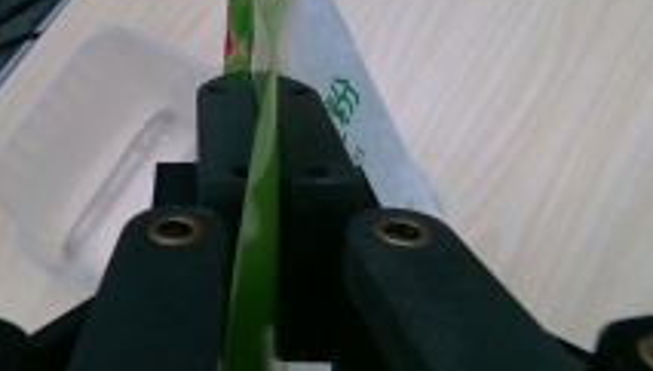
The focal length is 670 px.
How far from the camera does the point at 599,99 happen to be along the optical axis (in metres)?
0.41

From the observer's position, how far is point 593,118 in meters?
0.40

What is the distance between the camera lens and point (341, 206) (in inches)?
3.38

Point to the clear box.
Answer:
(84, 164)

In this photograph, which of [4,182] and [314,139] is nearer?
[314,139]

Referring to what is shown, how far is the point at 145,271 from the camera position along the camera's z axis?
0.224 feet

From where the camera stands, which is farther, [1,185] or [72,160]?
[72,160]

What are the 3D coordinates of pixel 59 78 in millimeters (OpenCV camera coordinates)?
(-159, -63, 374)

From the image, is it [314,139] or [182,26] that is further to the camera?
[182,26]

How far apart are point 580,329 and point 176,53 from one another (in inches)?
10.00

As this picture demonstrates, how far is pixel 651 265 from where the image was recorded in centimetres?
37.4

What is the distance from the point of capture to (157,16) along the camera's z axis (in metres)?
0.48

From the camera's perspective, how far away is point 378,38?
1.446 ft

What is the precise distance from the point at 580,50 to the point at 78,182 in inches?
12.72

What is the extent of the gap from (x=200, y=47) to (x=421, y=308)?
0.42 metres

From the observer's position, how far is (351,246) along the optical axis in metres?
0.08

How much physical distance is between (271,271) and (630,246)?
0.33m

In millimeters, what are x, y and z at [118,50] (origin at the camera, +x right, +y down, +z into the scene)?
(-126, -82, 385)
